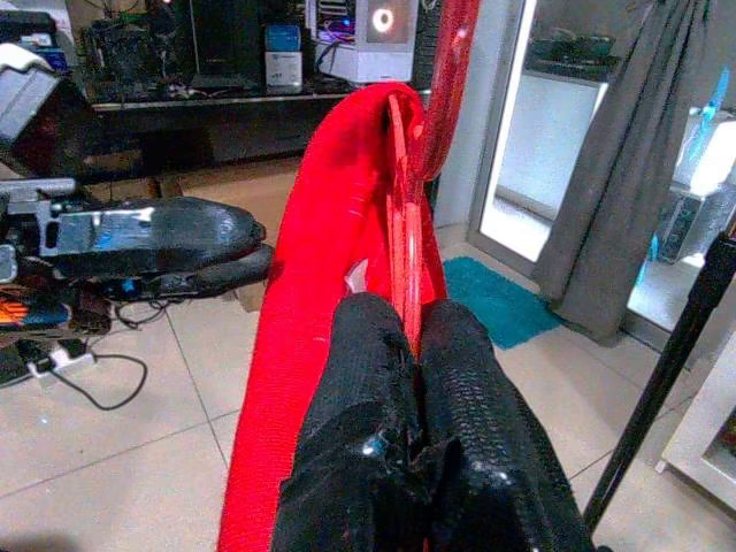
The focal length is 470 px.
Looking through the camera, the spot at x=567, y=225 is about 1.308 m away.
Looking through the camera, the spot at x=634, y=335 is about 1.431 m away.
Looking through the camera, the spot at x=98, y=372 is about 1.210 m away.
